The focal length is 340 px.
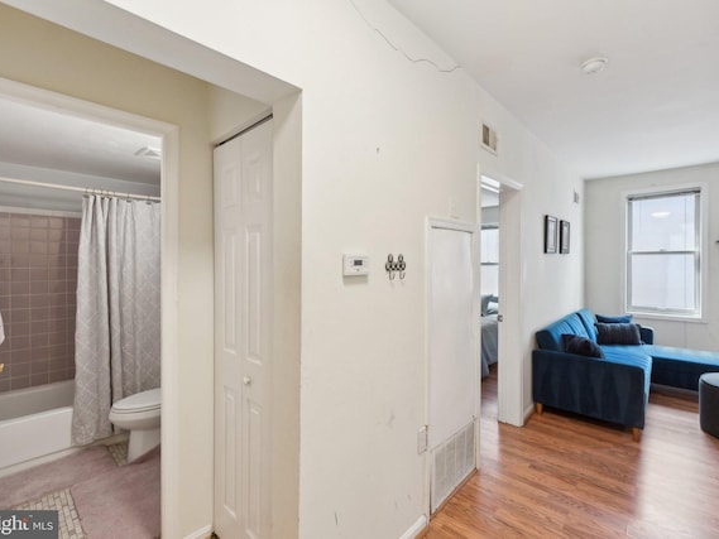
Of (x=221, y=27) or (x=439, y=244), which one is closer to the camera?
(x=221, y=27)

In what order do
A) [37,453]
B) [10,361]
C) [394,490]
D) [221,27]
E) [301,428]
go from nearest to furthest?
[221,27] < [301,428] < [394,490] < [37,453] < [10,361]

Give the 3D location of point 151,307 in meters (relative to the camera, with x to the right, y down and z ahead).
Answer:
(-1.92, 0.35, 3.28)

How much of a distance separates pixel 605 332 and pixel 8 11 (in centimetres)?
499

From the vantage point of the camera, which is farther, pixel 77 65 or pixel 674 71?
pixel 674 71

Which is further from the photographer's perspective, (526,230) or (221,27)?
(526,230)

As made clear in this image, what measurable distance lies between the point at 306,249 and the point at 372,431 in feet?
2.83

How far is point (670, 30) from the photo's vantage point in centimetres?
166

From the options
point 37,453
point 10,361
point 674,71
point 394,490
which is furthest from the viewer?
point 10,361

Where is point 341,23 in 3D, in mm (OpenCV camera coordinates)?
(-66, -970, 1352)

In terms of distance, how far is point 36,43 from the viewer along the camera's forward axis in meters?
1.35

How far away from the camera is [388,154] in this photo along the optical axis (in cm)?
156

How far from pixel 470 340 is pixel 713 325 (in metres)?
3.85

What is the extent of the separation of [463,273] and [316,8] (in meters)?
1.53

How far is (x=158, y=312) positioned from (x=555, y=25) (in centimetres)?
369

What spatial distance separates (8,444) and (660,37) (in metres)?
4.73

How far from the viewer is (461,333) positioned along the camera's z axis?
2139 mm

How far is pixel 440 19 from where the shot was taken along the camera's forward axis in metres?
1.66

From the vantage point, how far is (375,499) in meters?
1.52

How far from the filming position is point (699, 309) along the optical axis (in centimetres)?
400

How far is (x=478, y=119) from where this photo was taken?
2270mm

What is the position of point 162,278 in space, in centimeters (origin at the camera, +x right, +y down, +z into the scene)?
(-96, 4, 172)

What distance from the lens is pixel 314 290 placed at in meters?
1.26
